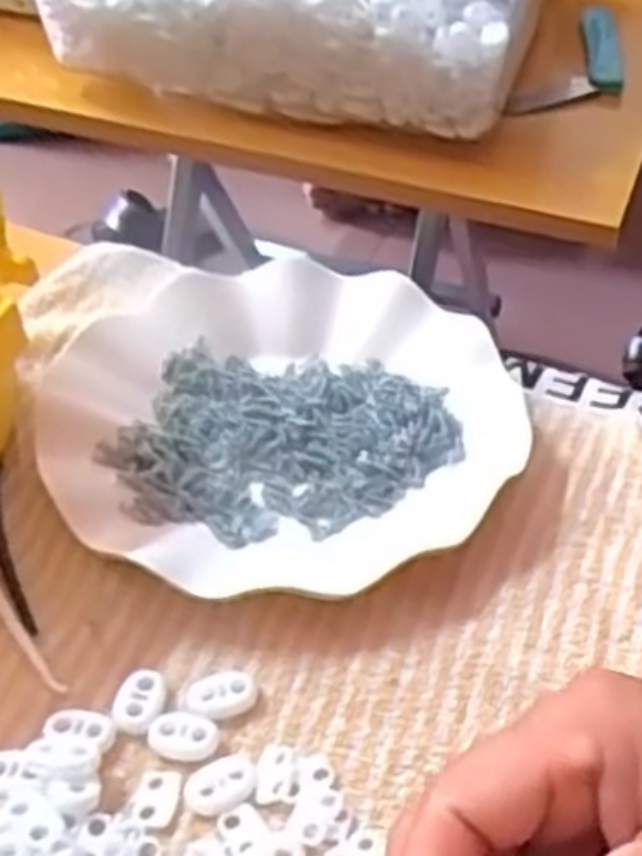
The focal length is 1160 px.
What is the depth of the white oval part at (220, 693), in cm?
38.4
